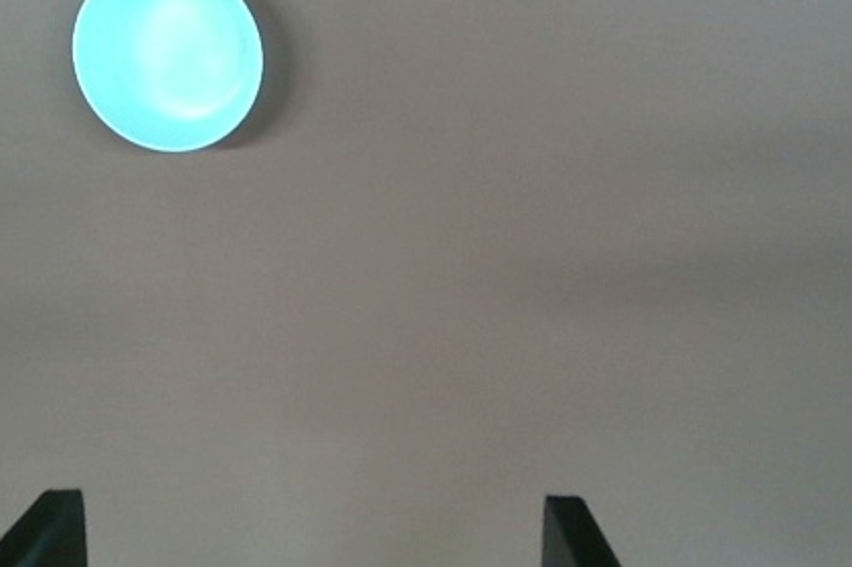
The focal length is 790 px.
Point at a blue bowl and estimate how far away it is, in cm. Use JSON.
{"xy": [168, 37], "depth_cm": 52.7}
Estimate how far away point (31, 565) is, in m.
0.126
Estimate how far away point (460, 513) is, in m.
0.643
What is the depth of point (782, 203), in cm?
55.8
